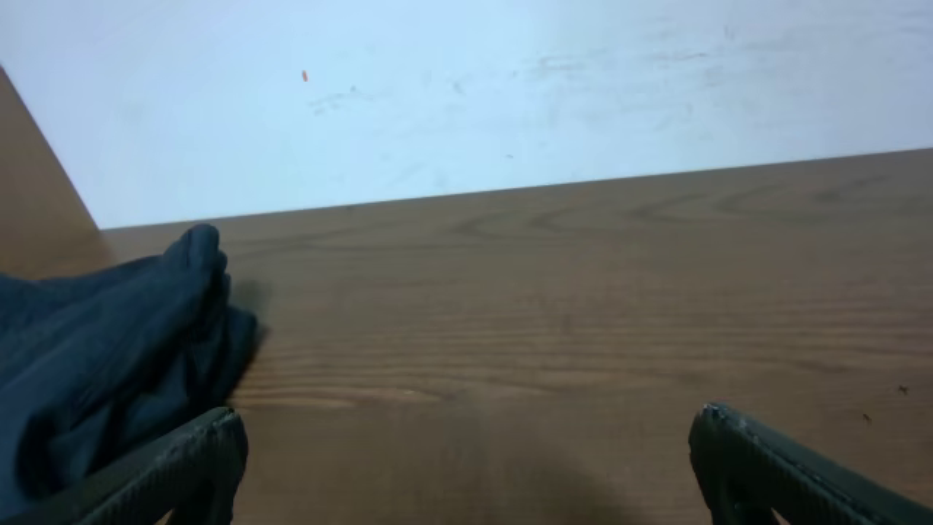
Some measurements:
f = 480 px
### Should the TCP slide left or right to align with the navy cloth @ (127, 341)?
left

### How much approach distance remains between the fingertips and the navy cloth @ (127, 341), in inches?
5.8 inches

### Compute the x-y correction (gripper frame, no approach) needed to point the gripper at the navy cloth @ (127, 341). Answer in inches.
left 7.6 inches / down 3.3 inches

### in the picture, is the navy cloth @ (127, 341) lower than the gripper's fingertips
no

